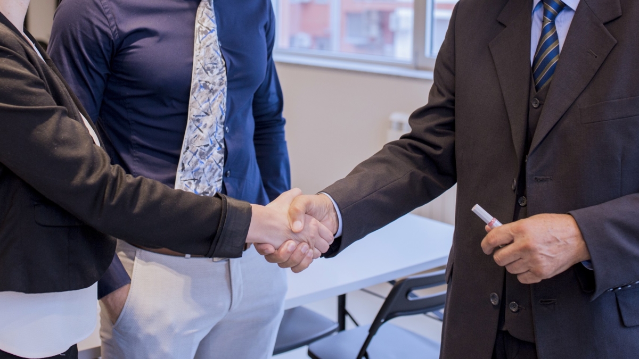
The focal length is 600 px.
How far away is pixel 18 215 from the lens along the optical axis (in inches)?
40.6

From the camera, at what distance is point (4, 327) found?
103cm

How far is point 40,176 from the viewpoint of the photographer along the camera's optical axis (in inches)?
40.8

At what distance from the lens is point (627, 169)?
1.09m

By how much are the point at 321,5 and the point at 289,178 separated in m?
3.00

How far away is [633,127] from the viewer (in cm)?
108

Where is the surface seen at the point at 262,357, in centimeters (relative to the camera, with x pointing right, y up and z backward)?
(-15, -47, -159)

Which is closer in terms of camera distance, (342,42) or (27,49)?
(27,49)

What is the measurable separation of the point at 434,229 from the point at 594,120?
164 centimetres

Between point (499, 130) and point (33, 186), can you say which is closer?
point (33, 186)

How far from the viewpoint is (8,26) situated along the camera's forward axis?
1044 mm

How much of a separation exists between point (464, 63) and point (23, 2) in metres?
0.90

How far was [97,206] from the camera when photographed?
112 centimetres

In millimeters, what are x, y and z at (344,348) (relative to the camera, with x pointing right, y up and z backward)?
(93, -625, -2213)

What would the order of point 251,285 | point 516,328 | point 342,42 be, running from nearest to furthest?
point 516,328 < point 251,285 < point 342,42

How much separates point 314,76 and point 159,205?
3.02 m

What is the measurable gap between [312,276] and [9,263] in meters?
1.25

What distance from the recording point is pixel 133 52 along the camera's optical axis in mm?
1393

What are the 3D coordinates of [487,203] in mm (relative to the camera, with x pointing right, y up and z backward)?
(352, -51, -1255)

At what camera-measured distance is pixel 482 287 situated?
126 cm

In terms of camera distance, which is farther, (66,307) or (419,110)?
(419,110)

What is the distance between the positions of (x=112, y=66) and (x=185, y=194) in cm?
39

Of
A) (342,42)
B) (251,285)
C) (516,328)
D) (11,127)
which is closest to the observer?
(11,127)
